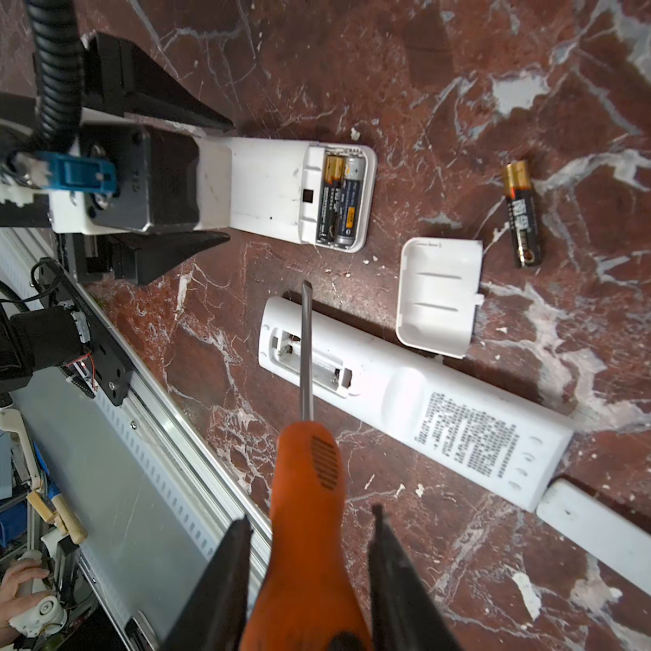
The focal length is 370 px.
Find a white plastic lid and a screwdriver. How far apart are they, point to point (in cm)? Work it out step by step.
White plastic lid: at (440, 269), depth ≈ 19.2 cm
Screwdriver: at (306, 606), depth ≈ 6.7 cm
Difference across the image ≈ 10.4 cm
Depth difference = 19.2 - 6.7 = 12.5 cm
Distance = √(difference across the image² + depth difference²) = √(10.4² + 12.5²) = 16.3 cm
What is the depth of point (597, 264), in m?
0.156
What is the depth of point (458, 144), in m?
0.176
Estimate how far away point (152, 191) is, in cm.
12.6
